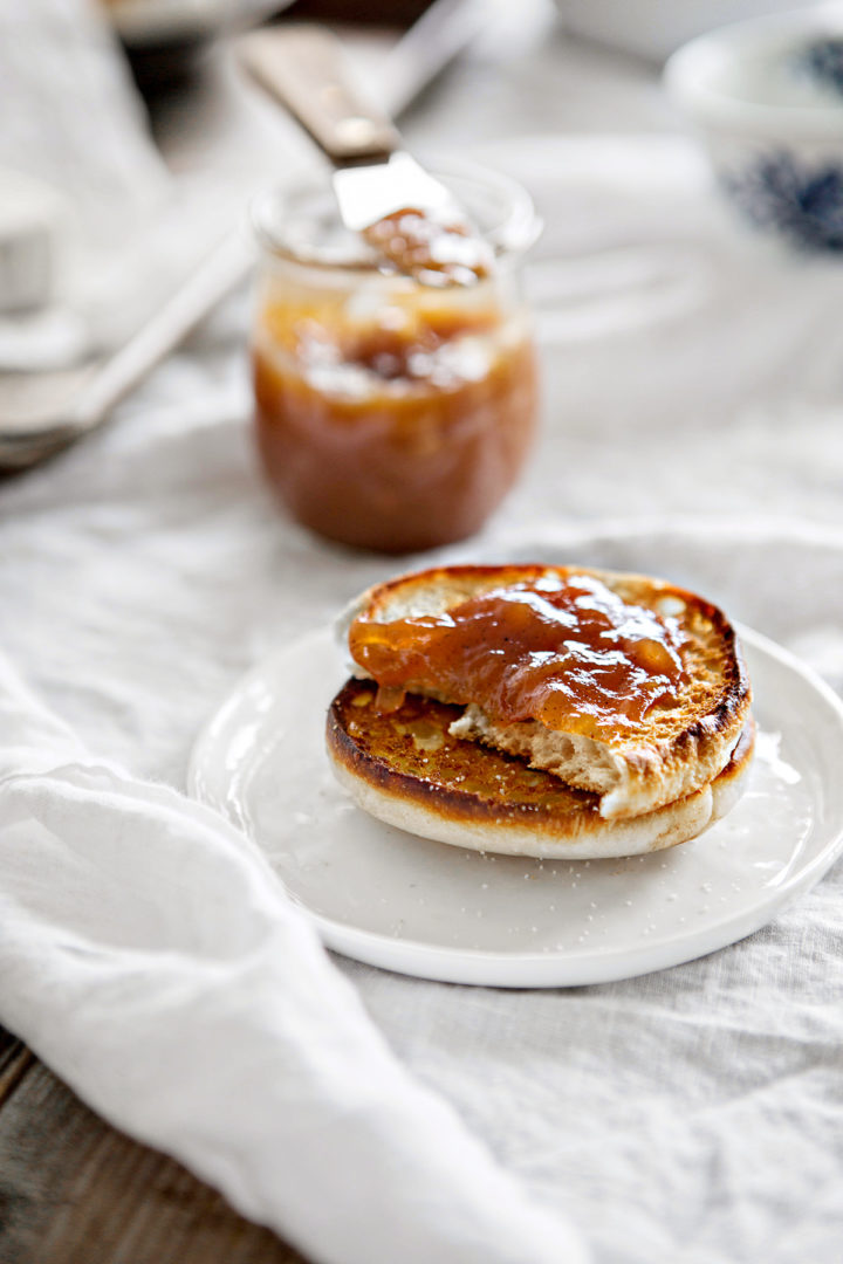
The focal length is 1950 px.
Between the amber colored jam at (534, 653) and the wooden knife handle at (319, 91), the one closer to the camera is the amber colored jam.
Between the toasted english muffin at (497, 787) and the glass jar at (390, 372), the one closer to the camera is the toasted english muffin.
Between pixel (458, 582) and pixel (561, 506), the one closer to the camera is pixel (458, 582).
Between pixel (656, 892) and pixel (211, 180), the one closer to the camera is pixel (656, 892).
